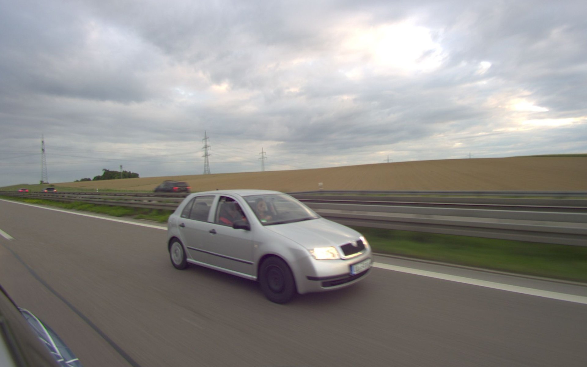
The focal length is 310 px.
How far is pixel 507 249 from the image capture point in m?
5.93

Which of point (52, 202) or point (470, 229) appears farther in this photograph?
point (52, 202)

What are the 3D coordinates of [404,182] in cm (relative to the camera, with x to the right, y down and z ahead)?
(2356, 0, 6249)

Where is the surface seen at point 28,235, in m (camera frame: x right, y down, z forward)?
(-8.36, 1.67, 9.79)

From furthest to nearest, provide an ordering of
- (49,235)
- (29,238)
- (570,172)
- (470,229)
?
1. (570,172)
2. (49,235)
3. (29,238)
4. (470,229)

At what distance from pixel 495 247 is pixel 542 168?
275 ft

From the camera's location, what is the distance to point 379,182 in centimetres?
6572

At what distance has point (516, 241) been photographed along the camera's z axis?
6129 millimetres

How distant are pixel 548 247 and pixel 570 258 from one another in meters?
0.34

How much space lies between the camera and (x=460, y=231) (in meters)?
6.23

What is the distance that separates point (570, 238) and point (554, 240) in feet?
0.69

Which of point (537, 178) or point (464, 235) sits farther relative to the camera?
point (537, 178)

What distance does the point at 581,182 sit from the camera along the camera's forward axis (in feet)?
145

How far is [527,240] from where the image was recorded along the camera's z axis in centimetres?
579

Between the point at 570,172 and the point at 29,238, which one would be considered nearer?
the point at 29,238

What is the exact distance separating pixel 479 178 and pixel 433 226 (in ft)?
203

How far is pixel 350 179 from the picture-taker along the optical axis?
254ft

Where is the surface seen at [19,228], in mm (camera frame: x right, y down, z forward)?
(-10463, 1731, 11842)

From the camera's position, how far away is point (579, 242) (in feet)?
16.6

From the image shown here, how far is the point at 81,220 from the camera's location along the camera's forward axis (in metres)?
14.5

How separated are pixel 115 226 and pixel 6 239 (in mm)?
3256

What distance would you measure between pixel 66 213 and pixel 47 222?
6471 mm

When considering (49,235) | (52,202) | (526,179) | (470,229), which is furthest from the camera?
(526,179)
